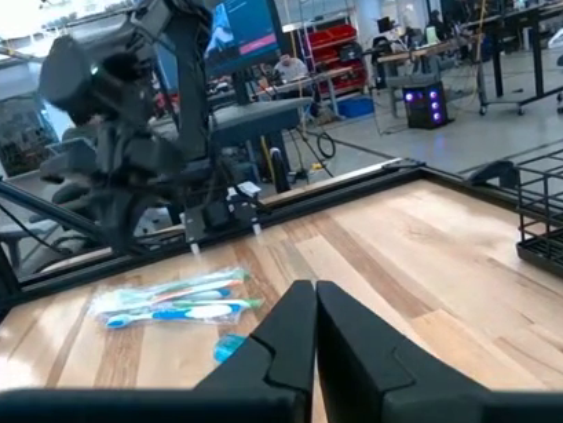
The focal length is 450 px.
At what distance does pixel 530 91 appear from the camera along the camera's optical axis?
15.841ft

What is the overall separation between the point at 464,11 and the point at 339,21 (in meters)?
1.32

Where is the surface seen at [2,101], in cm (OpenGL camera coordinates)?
(-267.9, 105.4, -423.6)

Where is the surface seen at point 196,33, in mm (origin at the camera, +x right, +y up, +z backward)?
(-131, 270, -686)

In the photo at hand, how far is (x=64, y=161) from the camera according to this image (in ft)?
1.49

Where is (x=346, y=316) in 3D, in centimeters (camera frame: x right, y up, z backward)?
(1.2, -2.0, -8.4)

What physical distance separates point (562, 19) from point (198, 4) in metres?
5.32

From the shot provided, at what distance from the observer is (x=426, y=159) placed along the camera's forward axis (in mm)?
3926

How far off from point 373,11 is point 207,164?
5.01 m

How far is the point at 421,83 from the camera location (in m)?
4.93

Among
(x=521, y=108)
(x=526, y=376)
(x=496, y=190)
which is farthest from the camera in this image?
(x=521, y=108)

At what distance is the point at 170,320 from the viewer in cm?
53.3

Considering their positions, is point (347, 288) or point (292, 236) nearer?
point (347, 288)

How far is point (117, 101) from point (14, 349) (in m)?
0.34

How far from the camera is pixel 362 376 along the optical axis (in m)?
0.07

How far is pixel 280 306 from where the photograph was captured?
8.9 centimetres

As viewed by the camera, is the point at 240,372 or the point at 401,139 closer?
the point at 240,372

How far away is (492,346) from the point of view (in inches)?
14.20

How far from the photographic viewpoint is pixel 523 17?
4.50m

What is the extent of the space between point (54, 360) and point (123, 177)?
0.23 metres

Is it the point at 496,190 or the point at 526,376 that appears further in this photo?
the point at 496,190

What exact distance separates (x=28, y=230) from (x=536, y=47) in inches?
201.42

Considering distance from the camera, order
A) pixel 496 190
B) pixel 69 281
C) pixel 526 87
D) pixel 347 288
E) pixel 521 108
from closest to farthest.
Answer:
pixel 347 288, pixel 496 190, pixel 69 281, pixel 521 108, pixel 526 87
